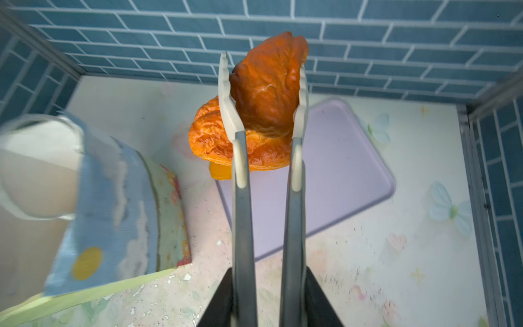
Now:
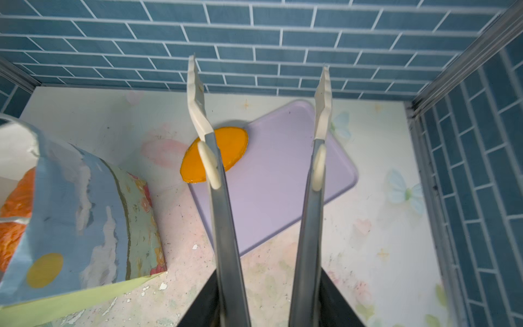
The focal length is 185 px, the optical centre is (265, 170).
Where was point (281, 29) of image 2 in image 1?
[323, 21]
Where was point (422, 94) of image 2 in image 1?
[481, 98]
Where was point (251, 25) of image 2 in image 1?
[291, 17]
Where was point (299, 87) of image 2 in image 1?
[335, 85]
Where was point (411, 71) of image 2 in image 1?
[470, 70]
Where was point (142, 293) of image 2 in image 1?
[168, 281]
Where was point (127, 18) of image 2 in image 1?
[166, 10]
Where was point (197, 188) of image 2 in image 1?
[223, 185]
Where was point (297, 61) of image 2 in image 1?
[337, 57]
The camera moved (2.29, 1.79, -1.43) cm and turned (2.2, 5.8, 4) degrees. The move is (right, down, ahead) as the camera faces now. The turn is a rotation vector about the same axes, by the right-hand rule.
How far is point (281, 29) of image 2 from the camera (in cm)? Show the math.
Same point in image 1: (323, 21)
Lens distortion: small, but non-square pixels can throw off triangulation
Estimated depth ~ 38.6 cm
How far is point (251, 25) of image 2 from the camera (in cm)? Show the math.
Same point in image 1: (291, 17)
Lens distortion: small, but non-square pixels can throw off triangulation
Estimated depth ~ 38.3 cm
